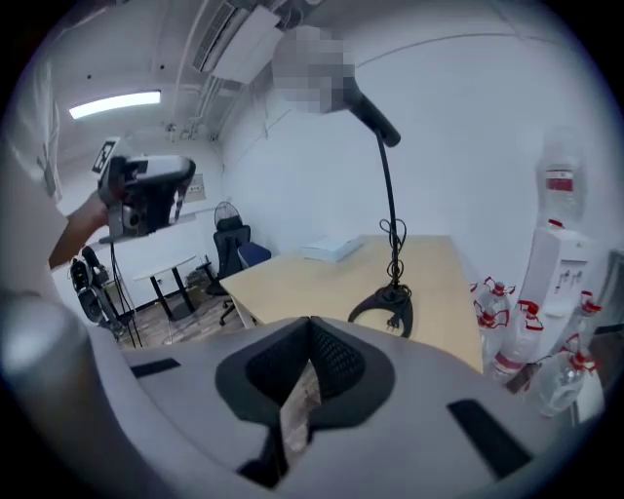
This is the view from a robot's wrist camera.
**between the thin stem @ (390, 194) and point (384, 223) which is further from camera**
Point (384, 223), by depth.

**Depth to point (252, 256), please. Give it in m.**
The camera is 1.301 m from point (252, 256).

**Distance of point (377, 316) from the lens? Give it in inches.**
About 12.5 in.

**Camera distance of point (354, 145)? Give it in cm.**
It's roughly 98.3 cm from the lens.

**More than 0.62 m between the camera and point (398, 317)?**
No.

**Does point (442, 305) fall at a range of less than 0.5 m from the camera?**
Yes.

